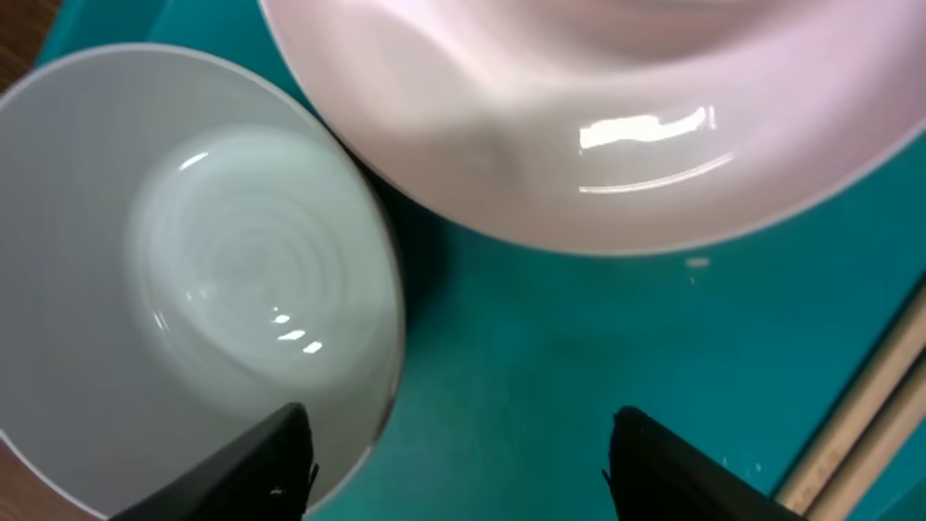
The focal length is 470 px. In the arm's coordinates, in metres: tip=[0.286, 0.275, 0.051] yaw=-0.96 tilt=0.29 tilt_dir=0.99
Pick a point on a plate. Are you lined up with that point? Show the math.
Plate: pixel (609, 128)
Where the gripper would land: (479, 338)
Offset right in the picture ≈ 0.036 m
Offset up in the picture ≈ 0.065 m
Picture right, in the arm's axes = (cos(yaw), sin(yaw)) = (cos(-0.96), sin(-0.96)) = (0.574, -0.819)
Picture up, in the arm's axes = (-sin(yaw), cos(yaw)) = (0.819, 0.574)
Move = offset right × picture right + offset up × picture up = 0.036 × (0.574, -0.819) + 0.065 × (0.819, 0.574) = (0.074, 0.008) m
Goal = tip + move = (0.286, 0.275) + (0.074, 0.008) = (0.360, 0.283) m
Length of the move = √(0.074² + 0.008²) = 0.074 m
Lined up (within 0.02 m)? 0.074 ≥ 0.02, so no
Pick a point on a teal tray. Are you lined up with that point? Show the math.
Teal tray: pixel (725, 345)
Where the gripper would land: (479, 338)
Offset right in the picture ≈ 0.076 m
Offset up in the picture ≈ 0.002 m
Picture right, in the arm's axes = (cos(yaw), sin(yaw)) = (cos(-0.96), sin(-0.96)) = (0.574, -0.819)
Picture up, in the arm's axes = (-sin(yaw), cos(yaw)) = (0.819, 0.574)
Move = offset right × picture right + offset up × picture up = 0.076 × (0.574, -0.819) + 0.002 × (0.819, 0.574) = (0.045, -0.061) m
Goal = tip + move = (0.286, 0.275) + (0.045, -0.061) = (0.331, 0.214) m
Length of the move = √(0.045² + (-0.061)²) = 0.076 m
Lined up (within 0.02 m)? 0.076 ≥ 0.02, so no
